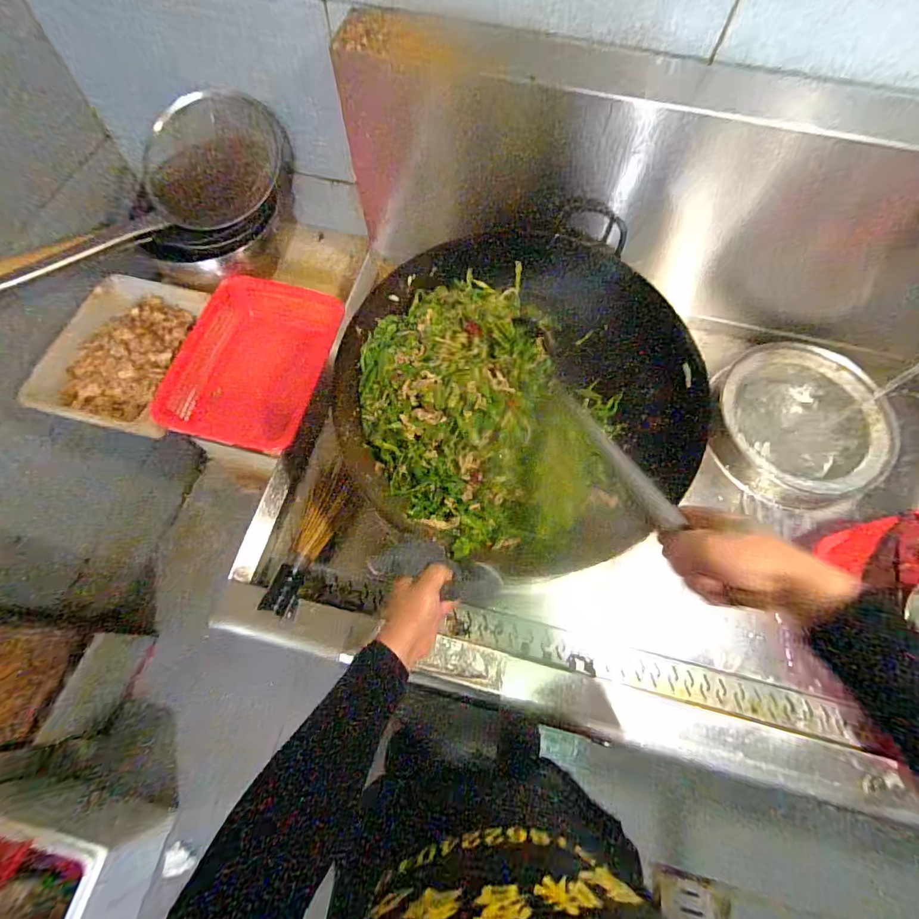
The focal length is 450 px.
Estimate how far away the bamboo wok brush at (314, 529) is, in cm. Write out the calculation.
Edge pixels: (345, 470), (276, 616)
Physical span parallel to the image plane ≈ 26.1 cm
Apparent span = √((345 − 276)² + (616 − 470)²) = 161 px
Depth = focal length × physical span / apparent span = 450 × 26.1 / 161 = 73.0 cm
